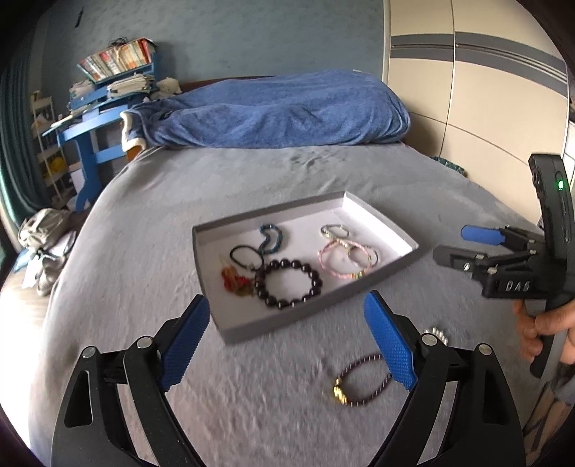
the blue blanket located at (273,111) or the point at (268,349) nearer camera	the point at (268,349)
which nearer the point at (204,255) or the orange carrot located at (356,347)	no orange carrot visible
